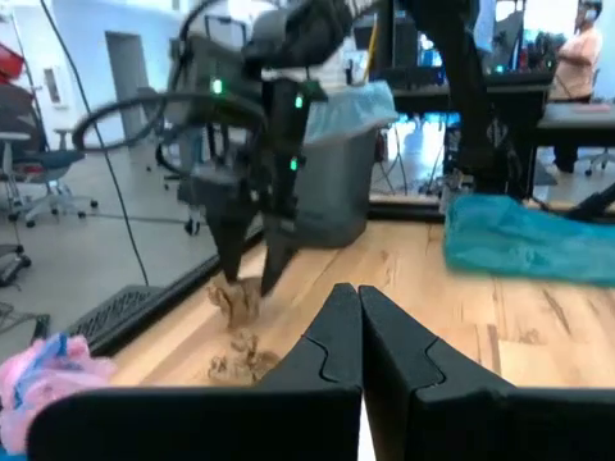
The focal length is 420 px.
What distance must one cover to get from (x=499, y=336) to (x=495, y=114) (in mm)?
381

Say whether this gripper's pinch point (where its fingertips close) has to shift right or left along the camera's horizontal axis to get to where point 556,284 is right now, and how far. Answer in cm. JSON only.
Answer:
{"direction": "right", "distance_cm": 30.2}

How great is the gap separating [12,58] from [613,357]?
5.393 meters

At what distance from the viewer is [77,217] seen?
407.7cm

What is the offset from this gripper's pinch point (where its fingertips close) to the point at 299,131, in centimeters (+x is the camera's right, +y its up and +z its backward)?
(-2.3, 11.4, -28.7)

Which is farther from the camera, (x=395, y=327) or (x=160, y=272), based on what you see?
(x=160, y=272)

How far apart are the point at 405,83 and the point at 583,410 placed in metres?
1.246

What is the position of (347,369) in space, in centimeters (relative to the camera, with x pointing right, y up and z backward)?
(0.6, -2.1, -6.3)

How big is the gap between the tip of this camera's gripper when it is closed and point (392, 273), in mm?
482

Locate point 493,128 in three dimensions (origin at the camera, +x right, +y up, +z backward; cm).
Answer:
(29.8, 16.3, -64.9)

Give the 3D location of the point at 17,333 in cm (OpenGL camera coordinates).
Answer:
(-142.6, -50.8, -208.4)

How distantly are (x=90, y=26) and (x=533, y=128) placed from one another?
5.493m

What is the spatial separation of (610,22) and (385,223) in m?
4.437

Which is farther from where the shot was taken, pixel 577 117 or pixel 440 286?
pixel 577 117

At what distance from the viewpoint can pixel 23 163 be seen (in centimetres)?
379.4

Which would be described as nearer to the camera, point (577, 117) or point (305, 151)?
point (305, 151)

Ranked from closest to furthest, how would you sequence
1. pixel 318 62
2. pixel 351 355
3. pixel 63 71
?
1. pixel 351 355
2. pixel 318 62
3. pixel 63 71

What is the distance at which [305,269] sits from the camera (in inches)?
24.09

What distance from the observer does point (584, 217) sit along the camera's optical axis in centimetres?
70.9

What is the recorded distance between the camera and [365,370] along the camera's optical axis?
8.7cm

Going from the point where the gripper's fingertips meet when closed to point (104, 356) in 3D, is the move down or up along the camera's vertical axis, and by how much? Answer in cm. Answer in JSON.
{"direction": "down", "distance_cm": 10.7}

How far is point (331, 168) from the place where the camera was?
601 millimetres

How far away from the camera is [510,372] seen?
0.365 meters

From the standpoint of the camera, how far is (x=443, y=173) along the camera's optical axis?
31.53 inches

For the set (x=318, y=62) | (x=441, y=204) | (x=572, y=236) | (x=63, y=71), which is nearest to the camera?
(x=318, y=62)

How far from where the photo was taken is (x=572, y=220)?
0.650 m

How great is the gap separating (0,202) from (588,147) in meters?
4.780
